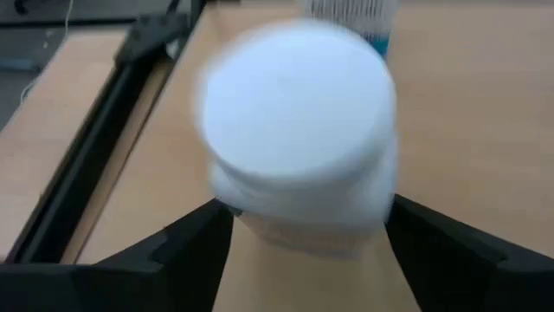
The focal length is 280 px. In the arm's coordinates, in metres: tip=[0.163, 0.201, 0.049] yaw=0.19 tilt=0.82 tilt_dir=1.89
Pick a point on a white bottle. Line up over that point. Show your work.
White bottle: pixel (299, 130)
Where the gripper would land: (305, 208)
Error right in the image ≈ 0.002 m
Error up in the image ≈ 0.000 m
Image right, in the arm's axes = (cos(yaw), sin(yaw)) = (cos(0.19), sin(0.19)) = (0.982, 0.189)
Image up, in the arm's axes = (-sin(yaw), cos(yaw)) = (-0.189, 0.982)
Move = error right · image right + error up · image up = 0.002 · (0.982, 0.189) + 0.000 · (-0.189, 0.982) = (0.002, 0.000) m
New position = tip + move = (0.163, 0.201) + (0.002, 0.000) = (0.165, 0.201) m
Distance to move = √(0.002² + 0.000²) = 0.002 m
Lined up before moving (within 0.02 m)? 0.002 < 0.02, so yes
